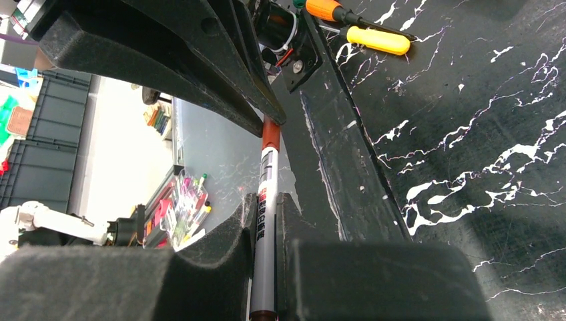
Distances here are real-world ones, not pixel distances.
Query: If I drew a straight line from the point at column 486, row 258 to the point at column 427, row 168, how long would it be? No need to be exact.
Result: Approximately 83 mm
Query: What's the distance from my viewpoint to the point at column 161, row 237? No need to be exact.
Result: Approximately 780 mm
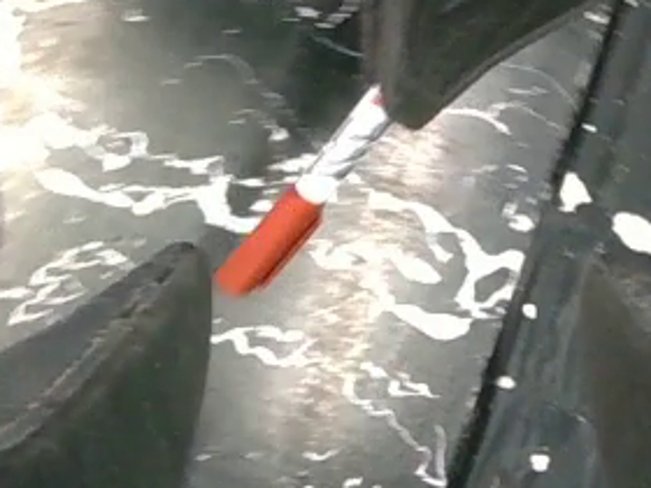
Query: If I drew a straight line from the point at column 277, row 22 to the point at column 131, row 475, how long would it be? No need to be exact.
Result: Approximately 254 mm
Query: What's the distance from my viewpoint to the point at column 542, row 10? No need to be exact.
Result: Approximately 240 mm
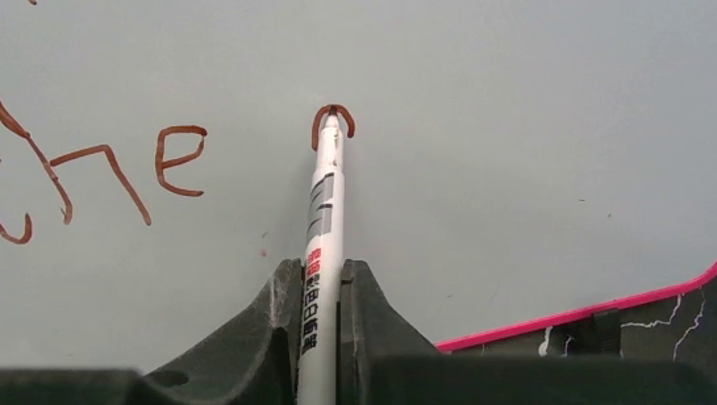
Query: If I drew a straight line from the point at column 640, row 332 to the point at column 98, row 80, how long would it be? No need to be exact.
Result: Approximately 277 mm
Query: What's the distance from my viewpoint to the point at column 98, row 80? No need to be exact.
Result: Approximately 178 mm
